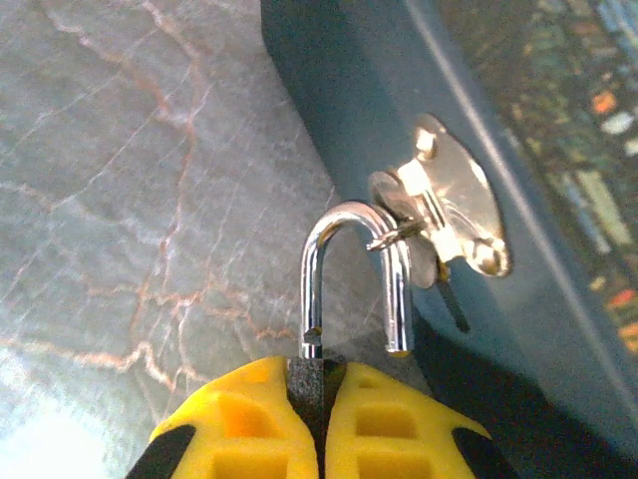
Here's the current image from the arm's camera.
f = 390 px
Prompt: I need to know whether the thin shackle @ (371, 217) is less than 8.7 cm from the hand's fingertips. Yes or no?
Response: Yes

